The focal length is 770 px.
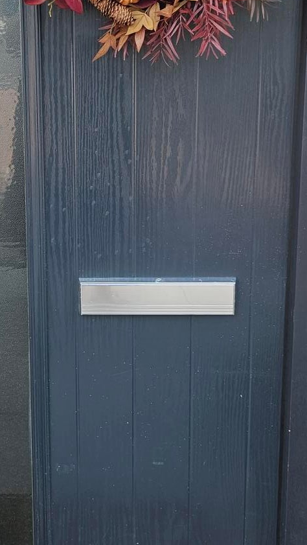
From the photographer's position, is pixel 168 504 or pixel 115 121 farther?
pixel 168 504

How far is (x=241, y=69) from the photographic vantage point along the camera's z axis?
1740mm

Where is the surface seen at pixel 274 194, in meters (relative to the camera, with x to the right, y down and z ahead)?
(0.29, -0.19, 1.86)

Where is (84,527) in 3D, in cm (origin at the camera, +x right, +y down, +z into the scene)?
(-18, 64, 212)

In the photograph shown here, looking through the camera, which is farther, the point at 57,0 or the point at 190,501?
the point at 190,501

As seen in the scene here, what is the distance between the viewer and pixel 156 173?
182 cm

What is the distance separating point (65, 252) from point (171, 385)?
1.42ft

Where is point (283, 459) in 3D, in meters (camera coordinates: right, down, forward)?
(0.32, 0.46, 2.07)

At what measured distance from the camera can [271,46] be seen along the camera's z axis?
1726 millimetres

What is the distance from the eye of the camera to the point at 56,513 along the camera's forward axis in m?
2.10

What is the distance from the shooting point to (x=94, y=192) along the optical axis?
5.98ft

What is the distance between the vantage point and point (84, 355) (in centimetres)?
196

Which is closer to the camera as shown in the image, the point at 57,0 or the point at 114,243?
the point at 57,0

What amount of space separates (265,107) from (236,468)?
0.93 metres

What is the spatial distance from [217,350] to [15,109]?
0.77 meters

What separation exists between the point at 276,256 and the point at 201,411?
0.44m

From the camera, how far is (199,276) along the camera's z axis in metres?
1.92

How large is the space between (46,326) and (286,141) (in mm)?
732

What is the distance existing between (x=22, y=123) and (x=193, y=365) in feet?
2.40

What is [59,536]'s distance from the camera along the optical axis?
212cm

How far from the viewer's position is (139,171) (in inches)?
71.4
